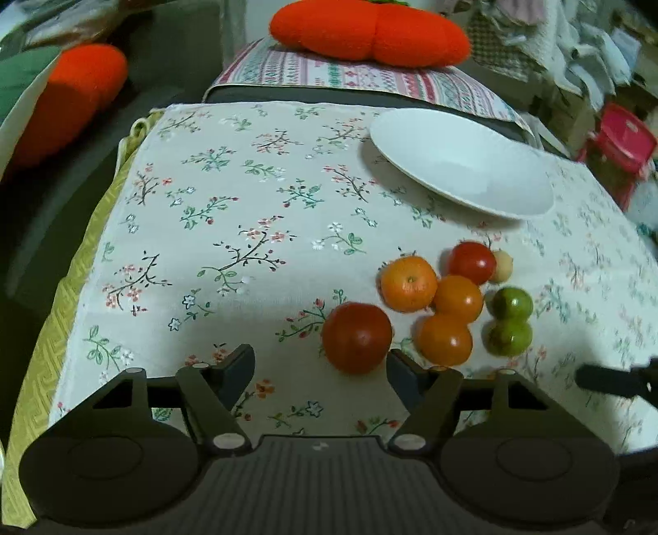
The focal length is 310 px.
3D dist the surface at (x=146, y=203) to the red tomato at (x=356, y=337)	218mm
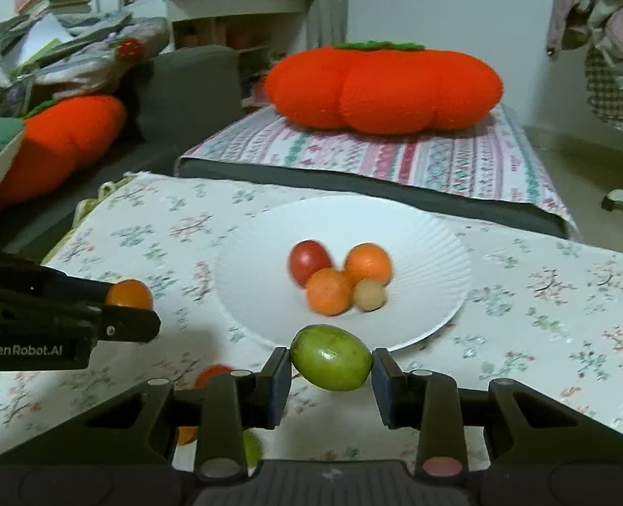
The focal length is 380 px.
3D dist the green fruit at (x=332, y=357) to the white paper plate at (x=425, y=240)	227mm
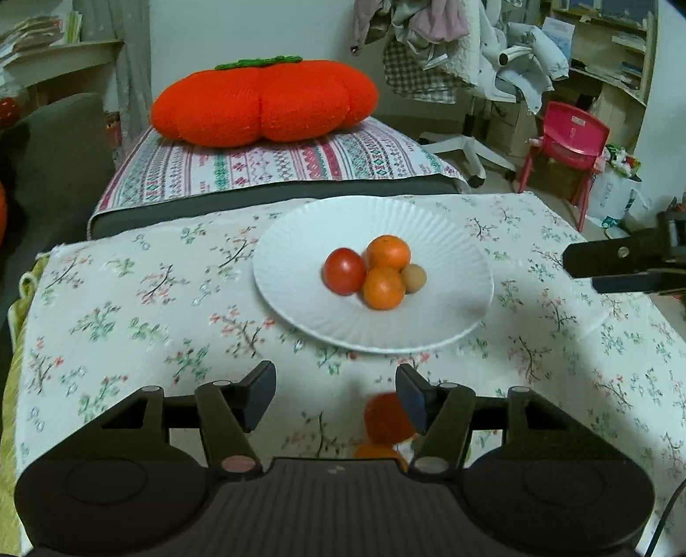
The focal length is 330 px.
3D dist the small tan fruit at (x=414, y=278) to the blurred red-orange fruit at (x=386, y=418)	136mm
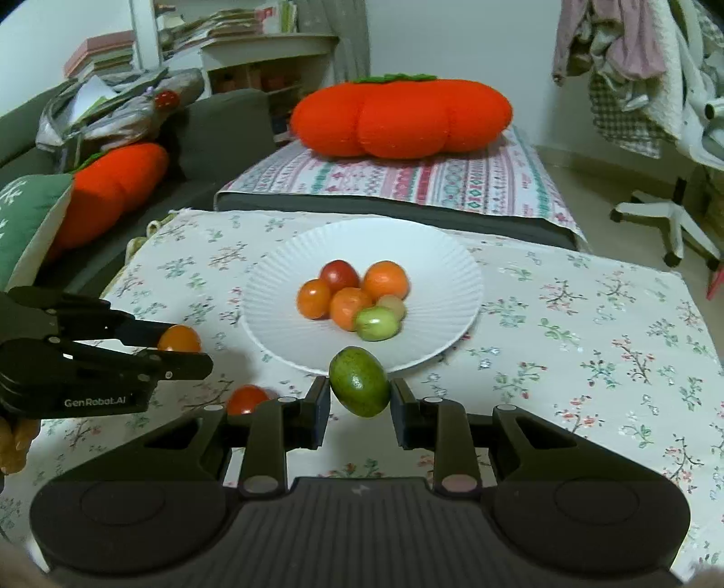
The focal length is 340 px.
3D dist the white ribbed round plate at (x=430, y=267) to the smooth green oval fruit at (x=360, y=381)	209mm
